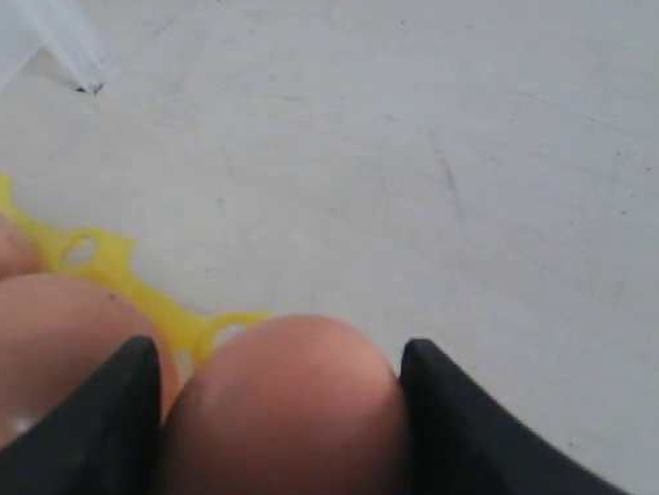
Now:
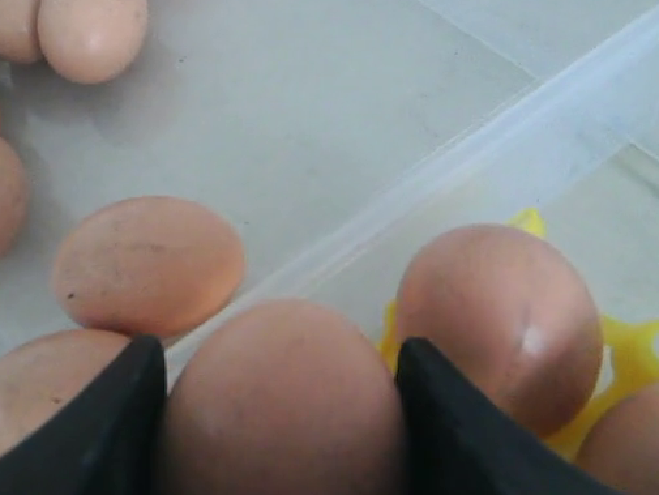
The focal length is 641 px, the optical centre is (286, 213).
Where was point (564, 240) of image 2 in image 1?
[1, 143]
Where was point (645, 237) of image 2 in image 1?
[57, 121]
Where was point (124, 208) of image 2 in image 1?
out of view
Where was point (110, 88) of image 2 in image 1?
out of view
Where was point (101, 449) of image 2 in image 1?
on the gripper
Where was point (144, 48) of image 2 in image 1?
out of view
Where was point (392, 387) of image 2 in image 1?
on the gripper
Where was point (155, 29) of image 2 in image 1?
out of view
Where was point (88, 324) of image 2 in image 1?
out of view
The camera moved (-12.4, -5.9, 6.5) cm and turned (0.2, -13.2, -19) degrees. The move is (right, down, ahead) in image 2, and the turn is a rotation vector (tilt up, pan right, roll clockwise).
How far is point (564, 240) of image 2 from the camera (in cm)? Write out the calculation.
Match in image 1: (1, 143)
Lens distortion: small
Corrected for the turn = (1, 143) rotated by (-0.2, 13.2, 19) degrees = (196, 90)
Parallax in x = 196 − 564 = -368 px
Pixels from centre = 196 − 286 = -90 px
Depth = (focal length × move right − pixels from centre × move ahead) ÷ parallax = (641 × (-12.4) − (-90) × 6.5) ÷ (-368) = (-7948.4 − (-585)) ÷ (-368) = -7363.4 ÷ (-368) = 20.0 cm
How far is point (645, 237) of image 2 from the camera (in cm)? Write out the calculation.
Match in image 1: (57, 121)
Lens distortion: small
Corrected for the turn = (57, 121) rotated by (-0.2, 13.2, 19) degrees = (250, 85)
Parallax in x = 250 − 645 = -395 px
Pixels from centre = 250 − 286 = -36 px
Depth = (focal length × move right − pixels from centre × move ahead) ÷ parallax = (641 × (-12.4) − (-36) × 6.5) ÷ (-395) = (-7948.4 − (-234)) ÷ (-395) = -7714.4 ÷ (-395) = 19.5 cm
